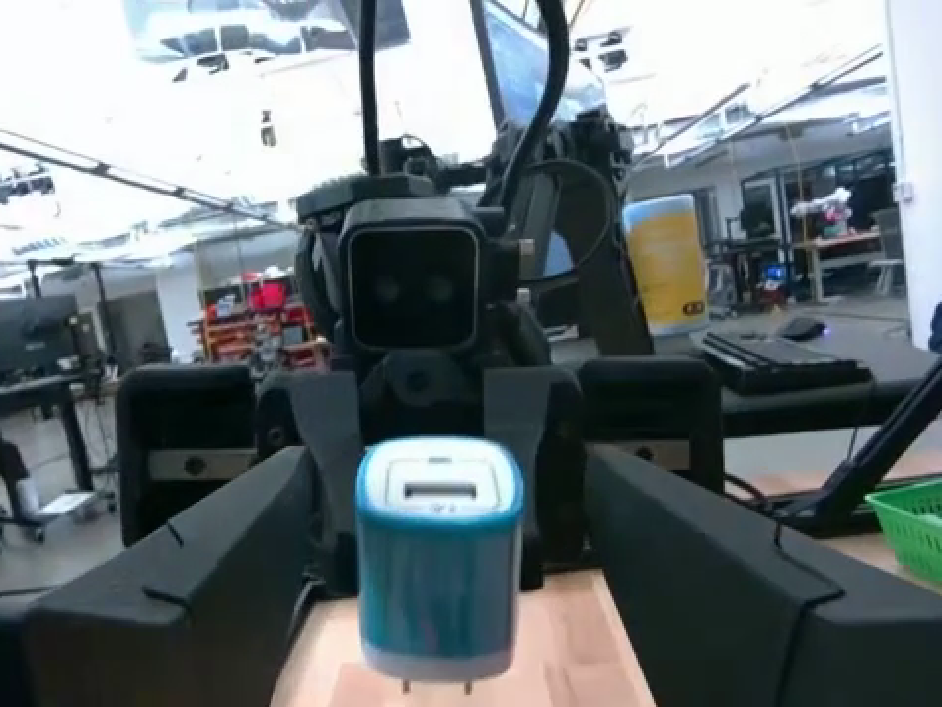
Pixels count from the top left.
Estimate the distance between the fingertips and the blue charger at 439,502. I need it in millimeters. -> 8 millimeters
